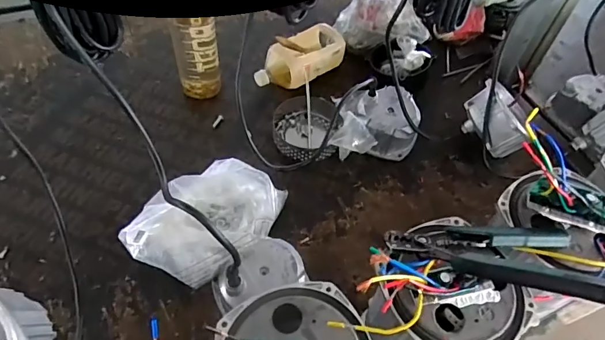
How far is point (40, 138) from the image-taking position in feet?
2.503

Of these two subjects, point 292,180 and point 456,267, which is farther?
point 292,180

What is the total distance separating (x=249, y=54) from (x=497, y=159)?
565 millimetres

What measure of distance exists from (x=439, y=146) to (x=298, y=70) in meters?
0.323

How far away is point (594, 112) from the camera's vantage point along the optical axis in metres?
0.804

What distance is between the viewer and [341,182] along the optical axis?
765mm

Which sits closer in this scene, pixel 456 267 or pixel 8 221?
pixel 456 267

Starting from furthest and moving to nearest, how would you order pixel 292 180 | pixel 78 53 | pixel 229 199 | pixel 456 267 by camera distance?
pixel 292 180 → pixel 229 199 → pixel 78 53 → pixel 456 267

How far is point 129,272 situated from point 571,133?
2.853 ft

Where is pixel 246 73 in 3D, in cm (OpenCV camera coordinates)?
(-12.2, -21.2, 91.0)

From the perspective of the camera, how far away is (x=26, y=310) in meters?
0.328

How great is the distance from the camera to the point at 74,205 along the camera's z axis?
69.1 centimetres

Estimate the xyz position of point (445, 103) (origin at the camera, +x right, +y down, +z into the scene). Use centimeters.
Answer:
(30.6, -14.3, 89.0)

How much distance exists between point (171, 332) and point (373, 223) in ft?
1.174

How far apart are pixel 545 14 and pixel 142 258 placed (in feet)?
2.687

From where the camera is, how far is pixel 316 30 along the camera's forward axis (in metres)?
0.938

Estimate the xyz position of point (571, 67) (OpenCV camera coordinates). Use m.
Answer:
(0.662, -0.253, 1.020)

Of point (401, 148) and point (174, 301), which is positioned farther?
point (401, 148)

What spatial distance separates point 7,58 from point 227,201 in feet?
2.186

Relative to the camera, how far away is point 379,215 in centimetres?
72.0

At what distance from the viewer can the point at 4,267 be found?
2.014 ft

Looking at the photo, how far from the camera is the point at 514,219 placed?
45.3 cm

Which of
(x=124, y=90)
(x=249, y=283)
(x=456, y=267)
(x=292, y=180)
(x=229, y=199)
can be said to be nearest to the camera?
(x=456, y=267)
